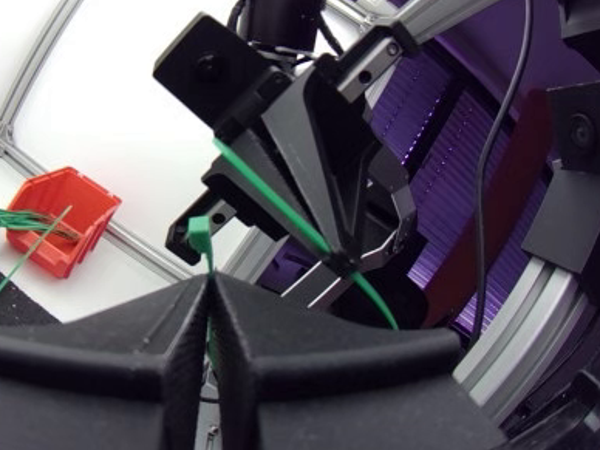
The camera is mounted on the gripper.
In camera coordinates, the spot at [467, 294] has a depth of 212.7 cm.
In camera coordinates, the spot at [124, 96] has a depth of 69.2 cm.
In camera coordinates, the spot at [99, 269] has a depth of 61.0 cm.
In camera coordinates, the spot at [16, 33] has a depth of 51.1 cm.
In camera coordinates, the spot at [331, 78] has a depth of 15.5 cm.
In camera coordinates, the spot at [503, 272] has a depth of 268.7 cm.
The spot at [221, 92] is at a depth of 16.2 cm.
